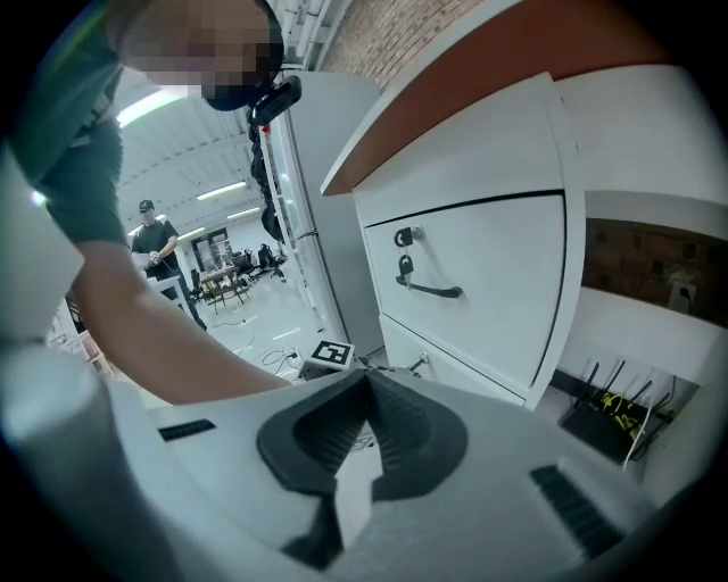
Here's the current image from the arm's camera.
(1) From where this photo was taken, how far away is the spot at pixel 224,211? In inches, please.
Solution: approximately 155.5 in
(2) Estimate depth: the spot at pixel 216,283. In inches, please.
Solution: approximately 126.2 in
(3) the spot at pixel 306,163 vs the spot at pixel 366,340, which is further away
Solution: the spot at pixel 366,340
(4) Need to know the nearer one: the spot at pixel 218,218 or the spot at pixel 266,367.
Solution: the spot at pixel 266,367
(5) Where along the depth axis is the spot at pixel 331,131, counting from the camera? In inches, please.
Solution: approximately 22.8 in
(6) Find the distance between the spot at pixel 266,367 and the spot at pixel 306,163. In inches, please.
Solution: approximately 45.8 in
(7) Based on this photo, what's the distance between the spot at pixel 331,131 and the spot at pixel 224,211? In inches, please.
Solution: approximately 211.7 in
